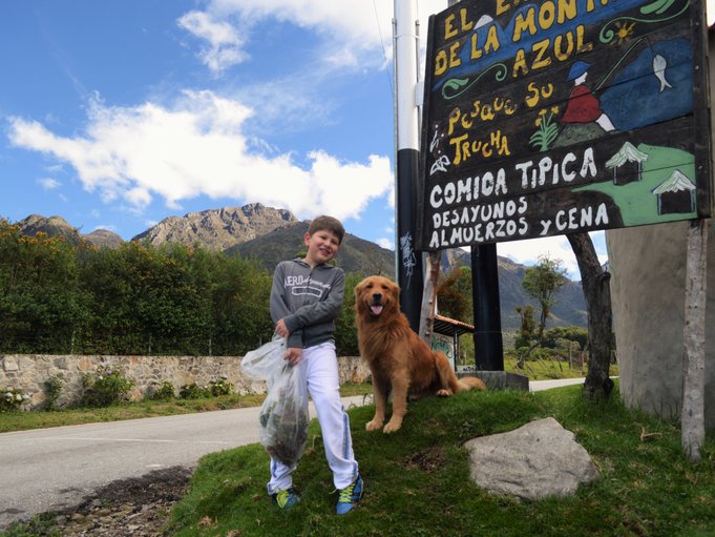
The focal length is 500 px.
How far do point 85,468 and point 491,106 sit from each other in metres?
6.69

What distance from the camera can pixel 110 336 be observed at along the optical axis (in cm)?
1694

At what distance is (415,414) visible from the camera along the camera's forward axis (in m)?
4.64

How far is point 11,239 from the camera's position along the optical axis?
50.8 ft

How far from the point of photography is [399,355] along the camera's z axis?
4449 millimetres

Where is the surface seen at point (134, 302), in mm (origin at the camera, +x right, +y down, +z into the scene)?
(-7733, 1169, 17680)

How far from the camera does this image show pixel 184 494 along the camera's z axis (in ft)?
17.6

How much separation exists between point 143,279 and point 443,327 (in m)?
10.7

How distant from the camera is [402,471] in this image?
389 centimetres

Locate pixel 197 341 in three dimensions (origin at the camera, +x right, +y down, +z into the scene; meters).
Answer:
(-6.18, 2.81, 19.66)

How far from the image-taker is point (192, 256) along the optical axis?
2004cm

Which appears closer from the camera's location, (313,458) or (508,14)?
(313,458)

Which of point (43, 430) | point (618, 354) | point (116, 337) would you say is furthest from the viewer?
point (116, 337)

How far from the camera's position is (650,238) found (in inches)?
211

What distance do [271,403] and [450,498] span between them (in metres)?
1.43

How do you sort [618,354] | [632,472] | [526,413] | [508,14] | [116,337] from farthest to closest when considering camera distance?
[116,337] → [618,354] → [508,14] → [526,413] → [632,472]

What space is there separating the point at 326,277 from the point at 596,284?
335cm

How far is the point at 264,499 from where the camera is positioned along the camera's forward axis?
13.2 feet

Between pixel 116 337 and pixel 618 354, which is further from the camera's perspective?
pixel 116 337

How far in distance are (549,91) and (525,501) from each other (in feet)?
12.3

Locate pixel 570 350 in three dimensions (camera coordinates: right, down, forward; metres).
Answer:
(19.98, 7.67, 46.59)

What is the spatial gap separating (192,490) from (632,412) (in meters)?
4.52
